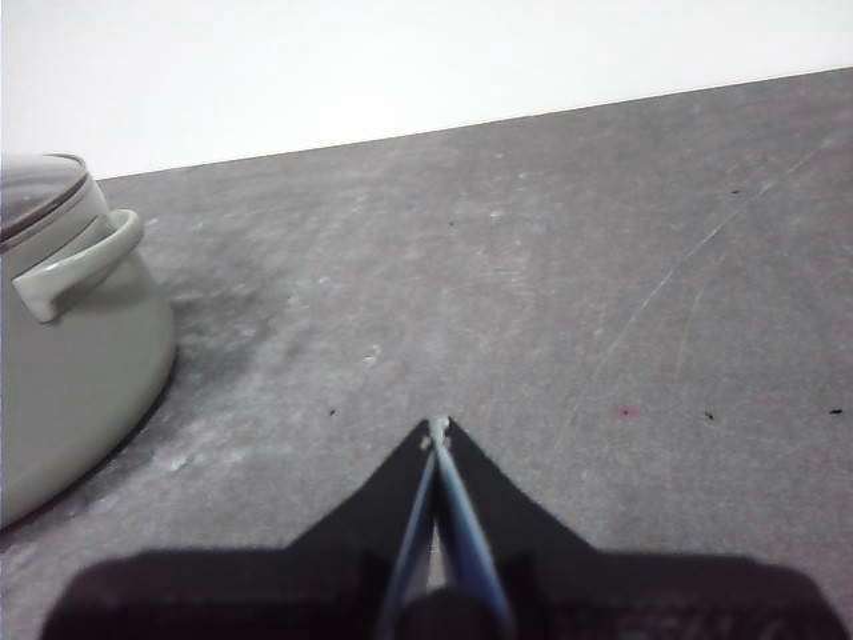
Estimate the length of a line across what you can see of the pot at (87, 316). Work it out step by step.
Real size ≈ 16.5 cm
Opposite edges: (87, 171), (87, 470)
Size in pixels = 470 - 171 = 299 px
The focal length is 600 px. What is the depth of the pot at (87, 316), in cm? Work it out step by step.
Depth = focal length × real size / size in pixels = 600 × 16.5 / 299 = 33.1 cm
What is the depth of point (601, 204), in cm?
48.9
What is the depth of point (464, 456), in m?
0.108
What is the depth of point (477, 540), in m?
0.082
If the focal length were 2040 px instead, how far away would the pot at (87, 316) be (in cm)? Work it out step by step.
Depth = focal length × real size / size in pixels = 2040 × 16.5 / 299 = 112.6 cm
